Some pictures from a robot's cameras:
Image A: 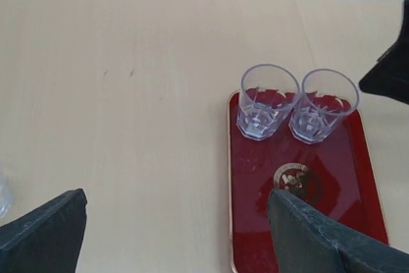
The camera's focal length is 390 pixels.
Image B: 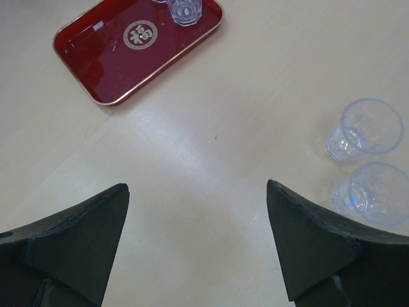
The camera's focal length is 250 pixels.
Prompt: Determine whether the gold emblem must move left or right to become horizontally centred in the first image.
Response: left

